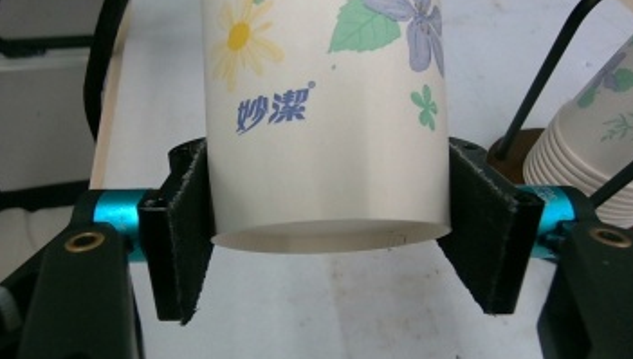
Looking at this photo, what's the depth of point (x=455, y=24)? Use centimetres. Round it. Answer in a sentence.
The camera sees point (x=455, y=24) at a depth of 40 cm.
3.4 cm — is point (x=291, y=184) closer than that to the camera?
nope
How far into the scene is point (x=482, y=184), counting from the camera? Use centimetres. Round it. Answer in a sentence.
The range from the camera to point (x=482, y=184) is 9 cm.
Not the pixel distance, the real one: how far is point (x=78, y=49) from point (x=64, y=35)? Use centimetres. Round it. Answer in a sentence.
The segment joining point (x=78, y=49) and point (x=64, y=35) has a length of 10 cm.
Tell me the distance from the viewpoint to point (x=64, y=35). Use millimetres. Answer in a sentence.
The camera is separated from point (x=64, y=35) by 1253 mm.
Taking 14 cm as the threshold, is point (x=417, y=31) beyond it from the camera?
nope
